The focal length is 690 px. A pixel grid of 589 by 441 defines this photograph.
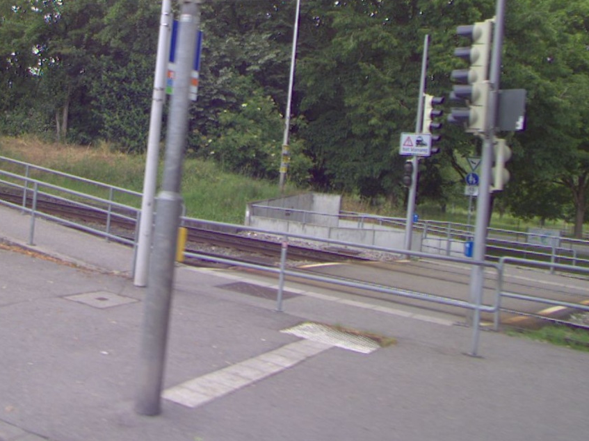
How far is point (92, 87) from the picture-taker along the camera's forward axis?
24.1m

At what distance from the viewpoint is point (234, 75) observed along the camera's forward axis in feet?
80.9

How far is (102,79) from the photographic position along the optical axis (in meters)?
23.9

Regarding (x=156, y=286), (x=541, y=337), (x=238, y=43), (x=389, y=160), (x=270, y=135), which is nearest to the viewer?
(x=156, y=286)

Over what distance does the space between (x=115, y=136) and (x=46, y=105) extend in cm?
431

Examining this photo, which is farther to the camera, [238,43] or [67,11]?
[238,43]

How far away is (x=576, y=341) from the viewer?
9.84 metres

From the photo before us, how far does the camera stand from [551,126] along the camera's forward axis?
22.4 metres

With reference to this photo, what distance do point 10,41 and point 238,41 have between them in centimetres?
960

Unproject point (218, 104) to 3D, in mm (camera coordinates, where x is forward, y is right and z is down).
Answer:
(24937, -2807, -4099)

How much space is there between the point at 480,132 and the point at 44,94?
2158cm

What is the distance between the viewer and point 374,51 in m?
24.7

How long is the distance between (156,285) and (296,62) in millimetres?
16623

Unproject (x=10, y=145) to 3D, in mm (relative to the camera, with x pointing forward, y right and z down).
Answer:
(24601, -10748, -2710)

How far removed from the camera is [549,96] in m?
21.5

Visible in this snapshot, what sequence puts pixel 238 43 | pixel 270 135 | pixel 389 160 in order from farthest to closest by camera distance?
1. pixel 238 43
2. pixel 270 135
3. pixel 389 160

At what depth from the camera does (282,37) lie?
2885 cm

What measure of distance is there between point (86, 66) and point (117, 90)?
315cm

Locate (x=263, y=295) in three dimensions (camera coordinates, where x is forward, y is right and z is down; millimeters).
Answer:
(9280, -441, 951)

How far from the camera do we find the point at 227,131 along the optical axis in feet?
78.6

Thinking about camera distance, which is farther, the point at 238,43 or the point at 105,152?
the point at 238,43

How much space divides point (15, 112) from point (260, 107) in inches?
437

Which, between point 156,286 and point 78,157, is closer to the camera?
point 156,286
